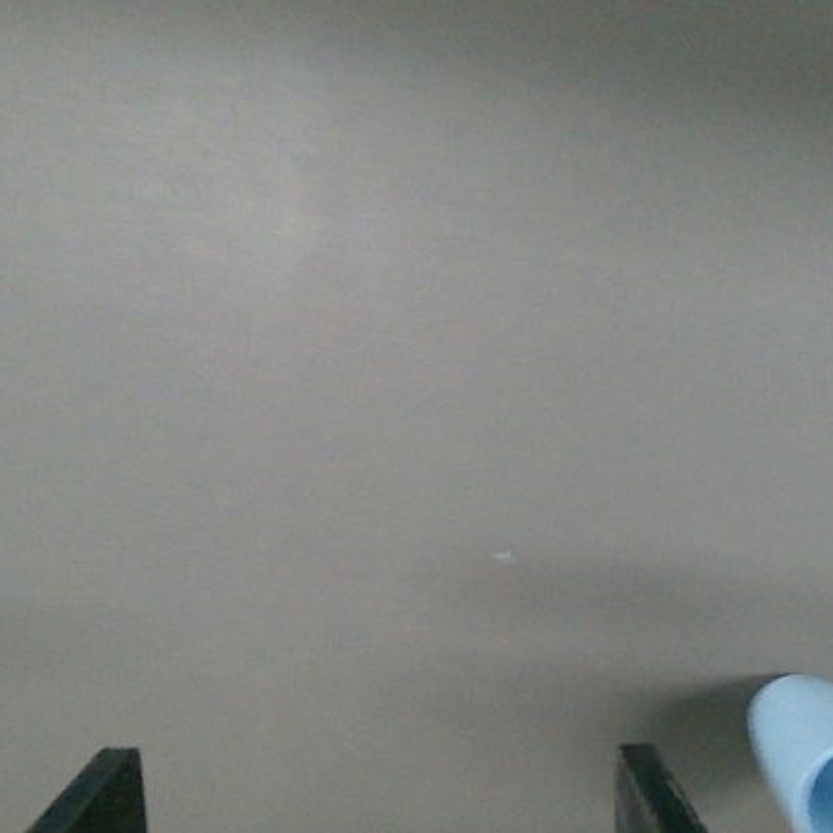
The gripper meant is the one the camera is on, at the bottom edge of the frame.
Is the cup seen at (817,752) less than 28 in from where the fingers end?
yes
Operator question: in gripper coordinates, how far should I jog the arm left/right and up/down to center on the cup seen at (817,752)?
right: 8.3 in / down: 3.8 in
